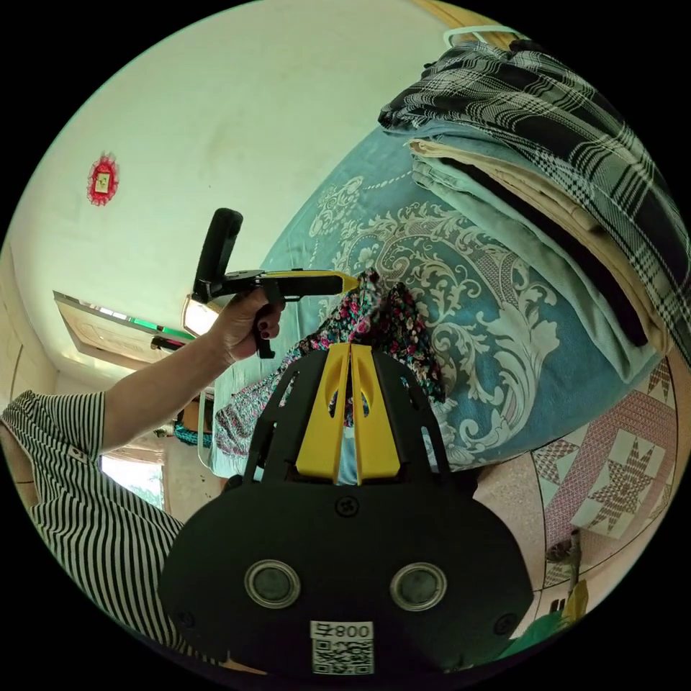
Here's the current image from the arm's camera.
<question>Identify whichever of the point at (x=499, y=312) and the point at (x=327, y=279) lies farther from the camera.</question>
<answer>Looking at the point at (x=499, y=312) and the point at (x=327, y=279), the one further back is the point at (x=327, y=279).</answer>
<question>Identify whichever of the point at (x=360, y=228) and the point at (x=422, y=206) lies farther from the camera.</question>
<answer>Looking at the point at (x=360, y=228) and the point at (x=422, y=206), the one further back is the point at (x=360, y=228).</answer>
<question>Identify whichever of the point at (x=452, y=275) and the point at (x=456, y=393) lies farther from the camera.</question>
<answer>Looking at the point at (x=452, y=275) and the point at (x=456, y=393), the one further back is the point at (x=452, y=275).</answer>
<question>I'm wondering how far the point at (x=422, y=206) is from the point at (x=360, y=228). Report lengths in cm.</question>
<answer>The distance of the point at (x=360, y=228) from the point at (x=422, y=206) is about 15.4 cm.</answer>
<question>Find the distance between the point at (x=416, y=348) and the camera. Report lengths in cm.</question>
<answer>In camera coordinates, the point at (x=416, y=348) has a depth of 23.0 cm.</answer>
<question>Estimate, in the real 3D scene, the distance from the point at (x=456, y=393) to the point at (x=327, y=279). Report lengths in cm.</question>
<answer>In the real scene, the point at (x=456, y=393) and the point at (x=327, y=279) are separated by 19.8 cm, point to point.</answer>
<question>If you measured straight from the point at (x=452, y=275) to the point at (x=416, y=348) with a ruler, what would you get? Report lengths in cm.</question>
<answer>Straight-line distance, the point at (x=452, y=275) to the point at (x=416, y=348): 10.3 cm.</answer>
